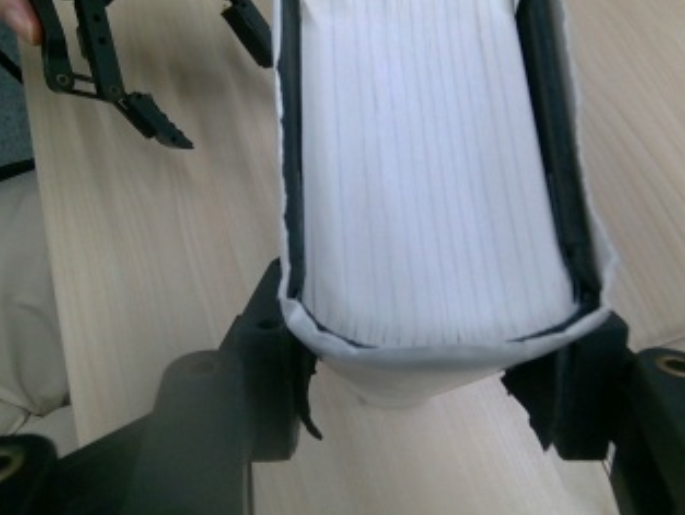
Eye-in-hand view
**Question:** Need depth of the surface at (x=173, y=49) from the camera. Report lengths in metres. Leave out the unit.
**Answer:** 0.342

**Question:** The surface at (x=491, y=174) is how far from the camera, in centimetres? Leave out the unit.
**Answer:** 8.0

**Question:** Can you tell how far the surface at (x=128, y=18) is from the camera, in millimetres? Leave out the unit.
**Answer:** 355

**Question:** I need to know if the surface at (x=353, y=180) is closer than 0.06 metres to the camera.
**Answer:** no

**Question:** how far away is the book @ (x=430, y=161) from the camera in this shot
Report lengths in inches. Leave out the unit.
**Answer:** 3.2

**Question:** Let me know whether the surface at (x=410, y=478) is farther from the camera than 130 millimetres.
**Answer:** yes

